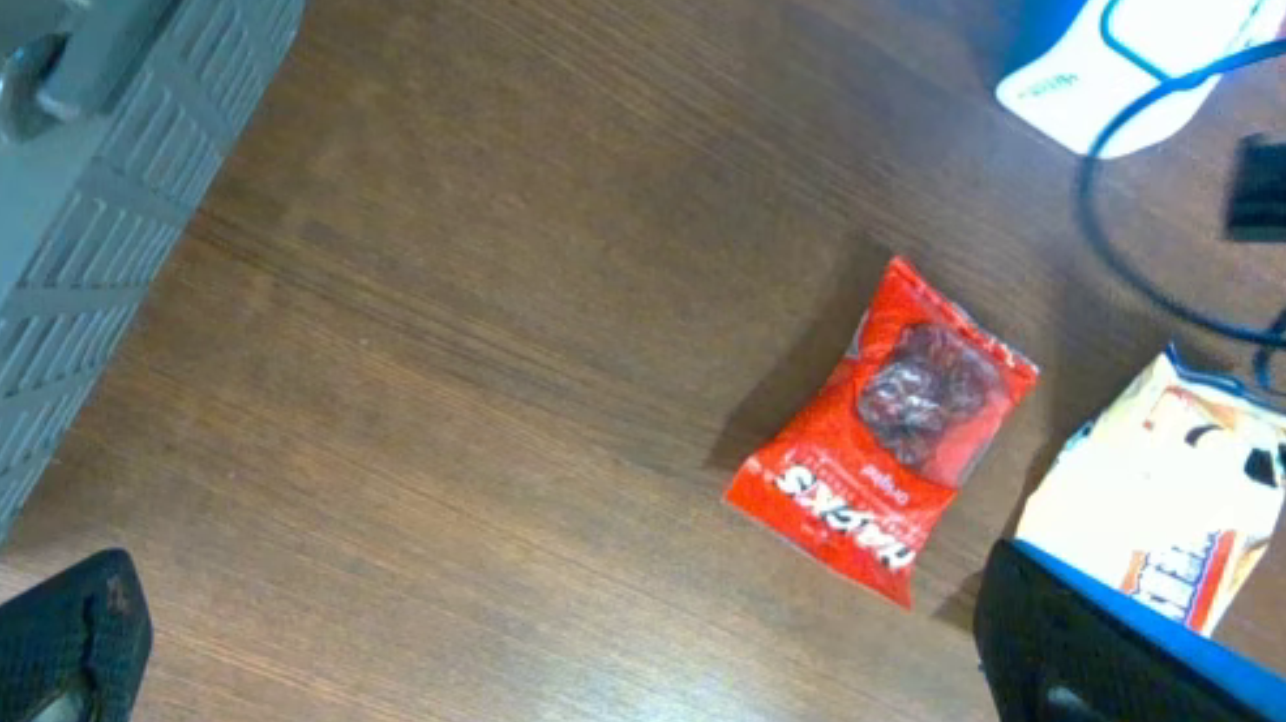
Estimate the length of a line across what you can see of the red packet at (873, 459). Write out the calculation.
Real span ≈ 15.6 cm
Endpoints: (814, 553), (965, 316)
Span in pixels = √((965 − 814)² + (553 − 316)²) = 281 px
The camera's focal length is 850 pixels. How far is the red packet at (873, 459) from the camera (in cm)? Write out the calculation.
Depth = focal length × real span / span in pixels = 850 × 15.6 / 281 = 47.2 cm
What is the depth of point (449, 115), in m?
0.444
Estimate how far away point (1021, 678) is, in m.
0.087
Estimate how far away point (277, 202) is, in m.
0.424
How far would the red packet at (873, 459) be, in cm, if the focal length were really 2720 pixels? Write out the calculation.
Depth = focal length × real span / span in pixels = 2720 × 15.6 / 281 = 151.0 cm
